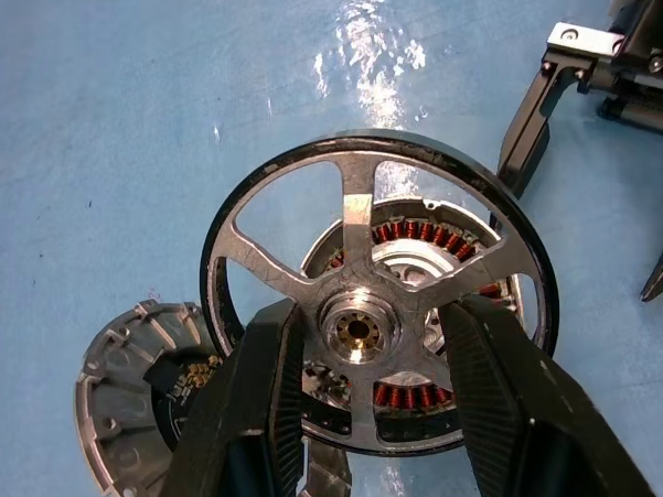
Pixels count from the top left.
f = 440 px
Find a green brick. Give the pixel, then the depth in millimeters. The camera can't see the green brick from here.
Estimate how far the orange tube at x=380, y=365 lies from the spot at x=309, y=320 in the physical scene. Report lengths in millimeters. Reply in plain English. There isn't an orange tube in this view.
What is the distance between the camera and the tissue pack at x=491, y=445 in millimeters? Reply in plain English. I can't see the tissue pack here.
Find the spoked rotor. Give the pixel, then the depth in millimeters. x=356, y=229, 88mm
